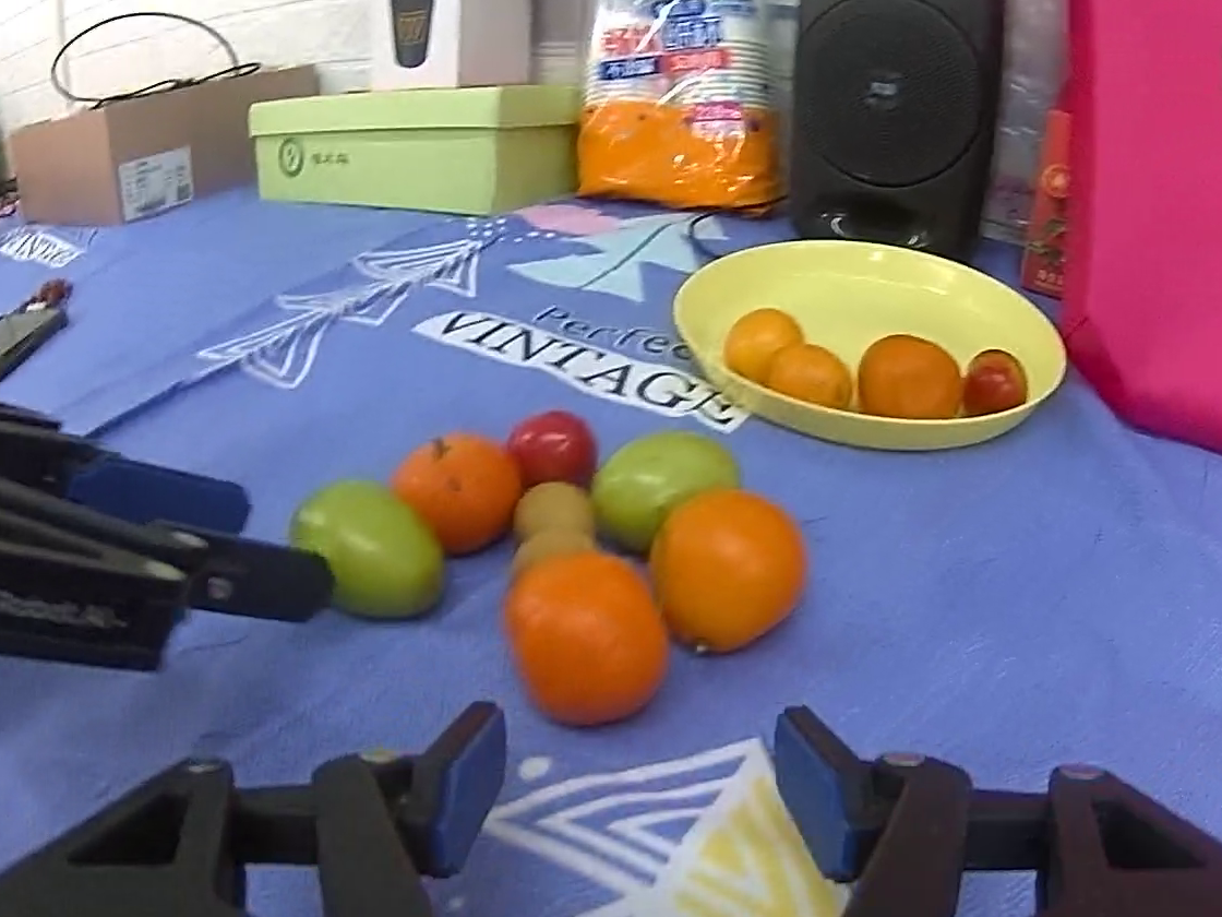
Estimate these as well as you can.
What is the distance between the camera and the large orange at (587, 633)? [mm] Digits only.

174

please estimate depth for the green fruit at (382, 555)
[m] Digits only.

0.210

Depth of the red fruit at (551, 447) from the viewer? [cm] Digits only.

26.2

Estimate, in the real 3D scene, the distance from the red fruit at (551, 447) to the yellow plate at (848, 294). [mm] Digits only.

227

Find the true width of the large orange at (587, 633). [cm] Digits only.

3.4

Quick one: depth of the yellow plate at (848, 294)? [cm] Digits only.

41.1

